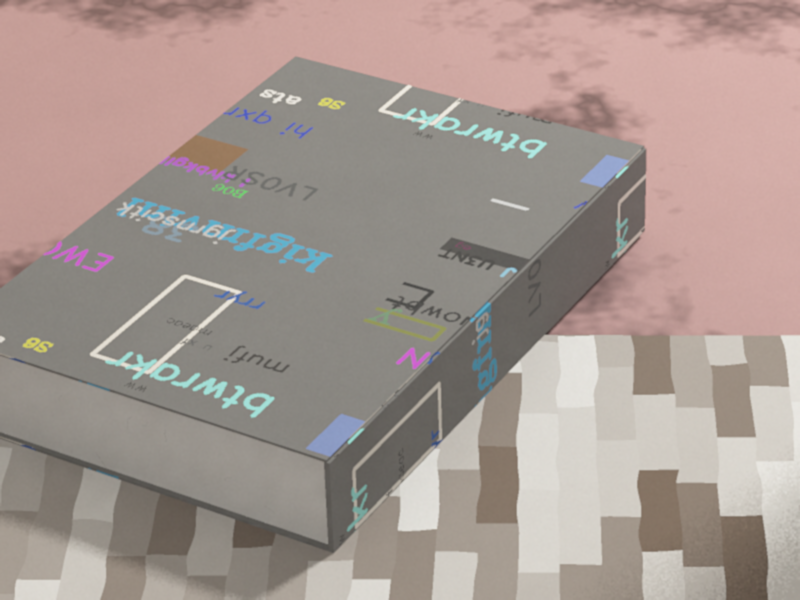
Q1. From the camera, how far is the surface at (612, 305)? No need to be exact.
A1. approximately 1022 millimetres

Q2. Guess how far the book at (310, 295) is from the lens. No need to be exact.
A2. approximately 963 millimetres

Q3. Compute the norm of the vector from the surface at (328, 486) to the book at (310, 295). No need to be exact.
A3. approximately 94 millimetres

